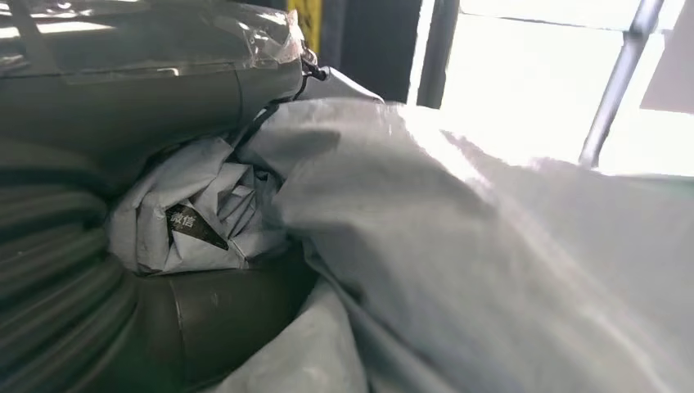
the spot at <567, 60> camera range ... 205cm
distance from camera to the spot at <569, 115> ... 219cm
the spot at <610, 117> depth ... 214cm
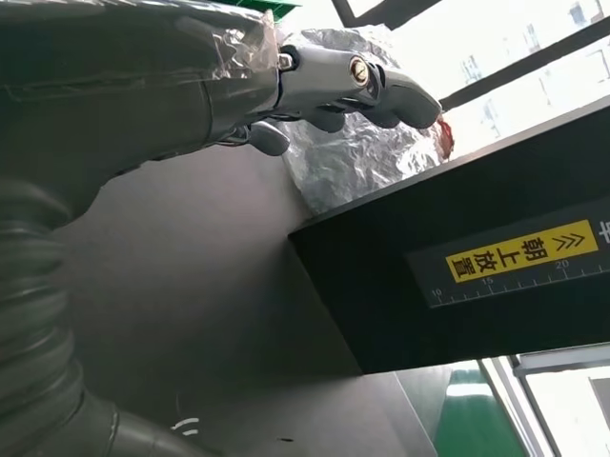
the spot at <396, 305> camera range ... 32cm
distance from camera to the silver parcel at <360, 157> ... 41cm
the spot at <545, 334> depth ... 26cm
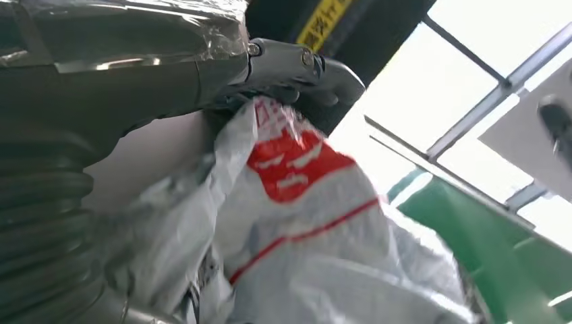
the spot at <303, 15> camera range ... 26cm
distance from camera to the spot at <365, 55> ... 28cm
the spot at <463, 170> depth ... 262cm
